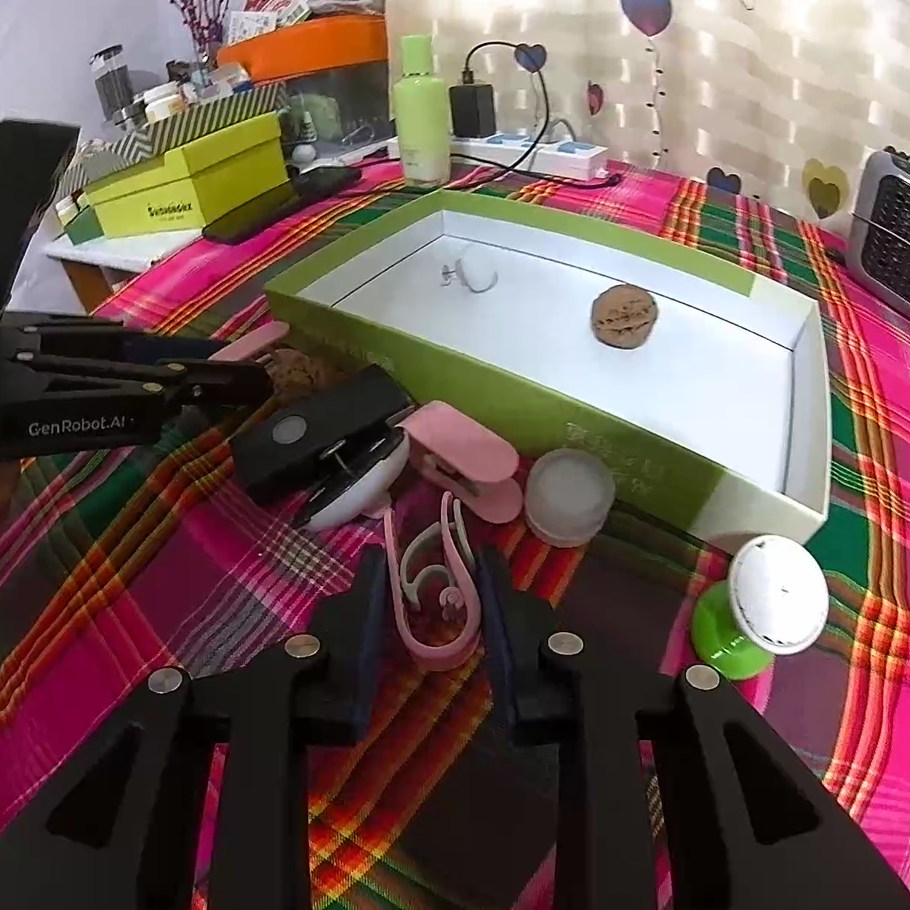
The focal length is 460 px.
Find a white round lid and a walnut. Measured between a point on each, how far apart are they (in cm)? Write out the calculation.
White round lid: at (569, 497), depth ≈ 13.0 cm
Walnut: at (625, 316), depth ≈ 18.2 cm
Gap in the image plane ≈ 8.5 cm
Depth gap = 18.2 − 13.0 = 5.2 cm
Total distance = √(gap in the image plane² + depth gap²) = √(8.5² + 5.2²) = 10.0 cm
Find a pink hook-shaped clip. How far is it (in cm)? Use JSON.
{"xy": [430, 599], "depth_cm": 12.3}
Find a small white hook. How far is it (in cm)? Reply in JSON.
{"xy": [473, 271], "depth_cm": 25.2}
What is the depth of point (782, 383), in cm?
17.1
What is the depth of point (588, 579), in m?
0.13
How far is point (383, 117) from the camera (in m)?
0.55
